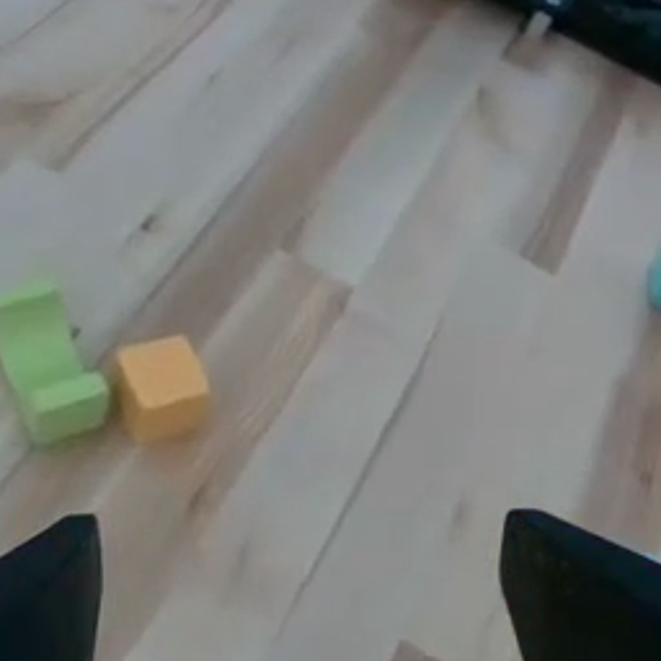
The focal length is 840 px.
The distance from the camera to the green block at pixel (58, 388) is 31.9 centimetres.
Edge to edge, the orange block at pixel (156, 367) spans 3.5 centimetres.
The green block at pixel (58, 388) is roughly 3.0 centimetres across.
Straight-line distance, the green block at pixel (58, 388) to the orange block at pixel (156, 367): 3.9 centimetres.
The object referred to as the green block at pixel (58, 388) is roughly 6.4 centimetres long.
